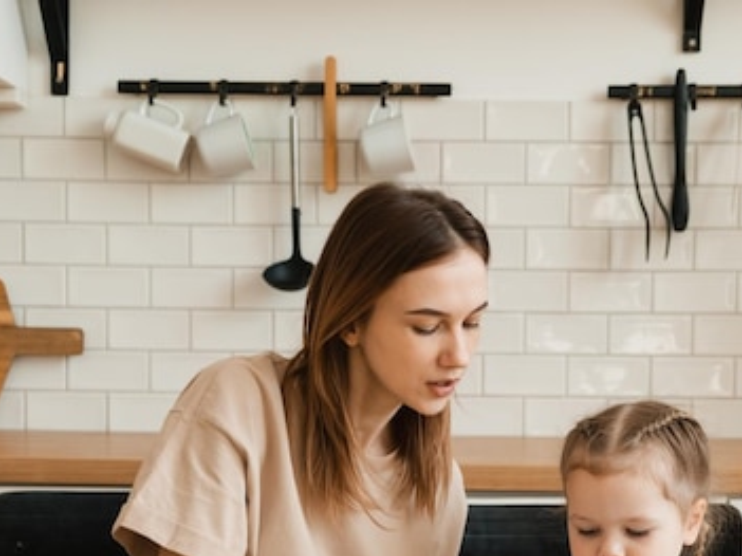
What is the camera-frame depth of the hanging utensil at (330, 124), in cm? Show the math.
Opposite edges: (330, 55), (330, 193)
True size across the view ≈ 30.6 cm
Apparent size = 193 − 55 = 138 px
Focal length ≈ 1700 px
Depth = focal length × true size ÷ apparent size = 1700 × 30.6 ÷ 138 = 377.0 cm
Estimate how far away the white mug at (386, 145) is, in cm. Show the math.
Opposite edges: (383, 103), (383, 179)
True size across the view ≈ 16.5 cm
Apparent size = 179 − 103 = 76 px
Depth = focal length × true size ÷ apparent size = 1700 × 16.5 ÷ 76 = 369.1 cm
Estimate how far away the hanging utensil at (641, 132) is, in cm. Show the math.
Opposite edges: (640, 99), (665, 254)
True size across the view ≈ 35.5 cm
Apparent size = √((665 − 640)² + (254 − 99)²) = 157 px
Depth = focal length × true size ÷ apparent size = 1700 × 35.5 ÷ 157 = 384.4 cm
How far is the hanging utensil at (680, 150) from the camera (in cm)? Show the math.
Opposite edges: (680, 69), (679, 232)
True size across the view ≈ 36.2 cm
Apparent size = √((680 − 679)² + (232 − 69)²) = 163 px
Depth = focal length × true size ÷ apparent size = 1700 × 36.2 ÷ 163 = 377.5 cm
